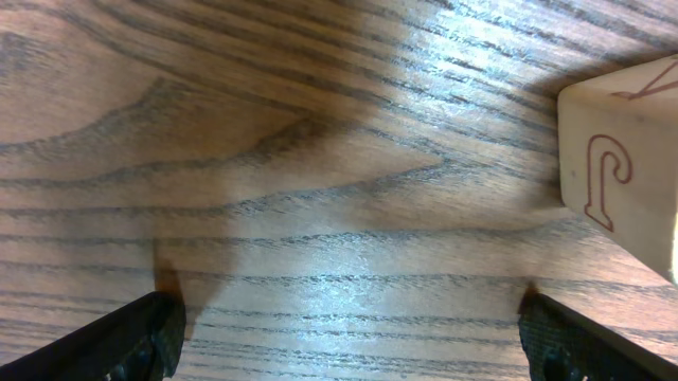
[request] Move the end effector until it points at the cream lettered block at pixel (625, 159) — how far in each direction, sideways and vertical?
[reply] Right 4.8 centimeters and up 5.2 centimeters
